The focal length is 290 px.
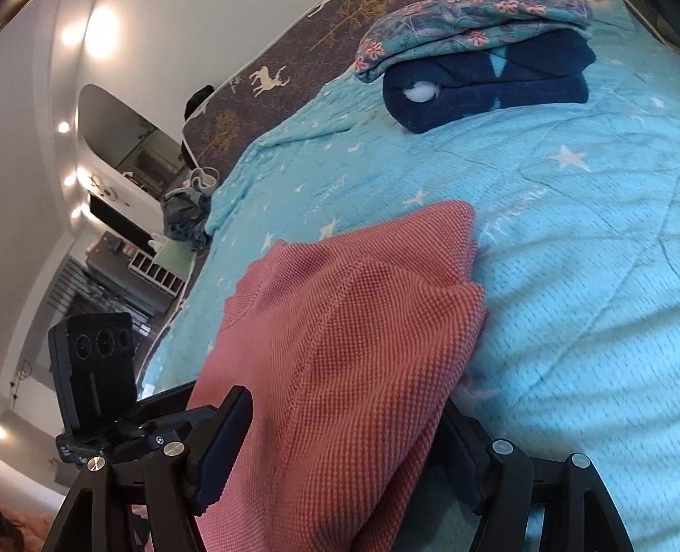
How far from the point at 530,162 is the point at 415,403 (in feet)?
0.50

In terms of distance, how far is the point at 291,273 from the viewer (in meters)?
0.16

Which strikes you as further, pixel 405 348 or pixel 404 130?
pixel 404 130

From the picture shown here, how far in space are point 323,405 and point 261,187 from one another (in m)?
0.93

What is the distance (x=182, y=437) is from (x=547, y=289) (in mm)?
179

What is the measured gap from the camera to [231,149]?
1.25 metres

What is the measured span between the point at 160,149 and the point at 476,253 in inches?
168.14

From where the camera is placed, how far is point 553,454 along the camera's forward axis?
0.193 feet

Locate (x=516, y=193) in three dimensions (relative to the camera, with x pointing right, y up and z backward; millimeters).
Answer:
(91, 46, -130)

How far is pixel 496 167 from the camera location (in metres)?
0.15

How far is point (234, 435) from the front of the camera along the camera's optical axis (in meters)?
0.08

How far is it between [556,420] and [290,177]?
19.53 inches

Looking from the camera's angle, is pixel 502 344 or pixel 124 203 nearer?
pixel 502 344

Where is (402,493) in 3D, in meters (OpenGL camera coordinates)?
(0.018, -0.059, -0.063)

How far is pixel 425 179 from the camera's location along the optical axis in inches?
7.44

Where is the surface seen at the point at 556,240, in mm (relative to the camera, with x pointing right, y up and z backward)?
(92, 19, -101)

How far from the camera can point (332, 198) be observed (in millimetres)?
279

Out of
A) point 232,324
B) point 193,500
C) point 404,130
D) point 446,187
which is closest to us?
point 193,500

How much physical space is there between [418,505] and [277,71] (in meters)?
1.33

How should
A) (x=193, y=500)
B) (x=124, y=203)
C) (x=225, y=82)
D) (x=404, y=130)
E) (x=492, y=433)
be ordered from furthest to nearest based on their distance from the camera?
(x=124, y=203) → (x=225, y=82) → (x=404, y=130) → (x=492, y=433) → (x=193, y=500)

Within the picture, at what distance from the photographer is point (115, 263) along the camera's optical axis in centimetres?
342.8

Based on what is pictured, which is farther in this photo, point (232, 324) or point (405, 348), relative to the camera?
point (232, 324)

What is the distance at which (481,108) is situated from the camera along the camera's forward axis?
198 millimetres
